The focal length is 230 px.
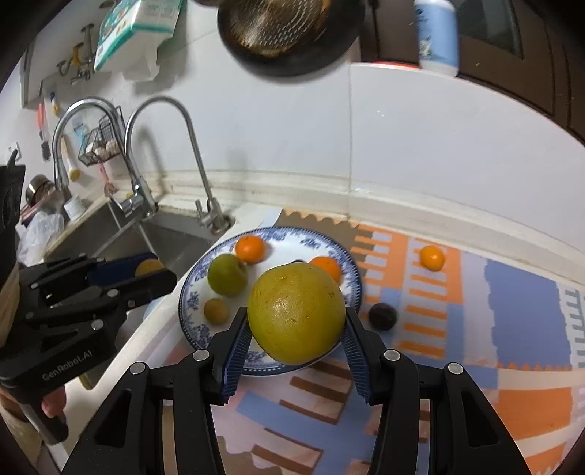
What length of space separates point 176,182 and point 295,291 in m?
0.555

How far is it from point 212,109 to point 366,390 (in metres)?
0.457

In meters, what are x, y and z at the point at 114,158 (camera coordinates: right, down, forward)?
(-0.711, -0.363, 0.613)

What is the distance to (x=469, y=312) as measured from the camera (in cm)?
20.3

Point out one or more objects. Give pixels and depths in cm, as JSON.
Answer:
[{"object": "dimpled yellow citrus", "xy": [296, 314], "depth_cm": 8.5}]

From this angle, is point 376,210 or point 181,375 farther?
point 376,210

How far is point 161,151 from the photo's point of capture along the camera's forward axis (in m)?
0.473

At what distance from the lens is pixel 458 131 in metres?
0.209

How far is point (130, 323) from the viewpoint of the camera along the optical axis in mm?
239

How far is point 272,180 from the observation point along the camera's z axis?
0.395 metres

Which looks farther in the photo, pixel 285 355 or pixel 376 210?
pixel 376 210

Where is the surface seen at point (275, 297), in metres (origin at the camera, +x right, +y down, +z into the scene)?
(-0.009, 0.019, 0.091)

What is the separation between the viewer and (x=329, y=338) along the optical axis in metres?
0.088

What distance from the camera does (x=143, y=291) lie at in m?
0.113

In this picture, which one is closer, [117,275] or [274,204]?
[117,275]

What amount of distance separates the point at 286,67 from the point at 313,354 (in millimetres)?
330

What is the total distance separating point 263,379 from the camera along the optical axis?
0.183 meters

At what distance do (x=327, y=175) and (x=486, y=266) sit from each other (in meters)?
0.293
